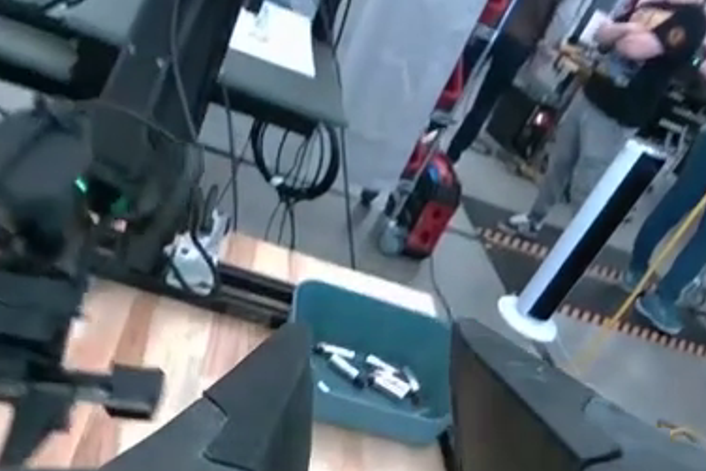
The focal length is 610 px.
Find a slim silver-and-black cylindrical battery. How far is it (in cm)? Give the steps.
Position in the image: (528, 306)
Edge pixels: (520, 330), (640, 140)
Size in the image = √((640 − 520)² + (330 − 140)²) = 225 px
True size ≈ 95.0 cm
Depth = focal length × true size ÷ size in the image = 610 × 95.0 ÷ 225 = 257.6 cm
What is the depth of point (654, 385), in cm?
276.6
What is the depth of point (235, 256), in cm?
80.1
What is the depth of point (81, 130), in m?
0.36
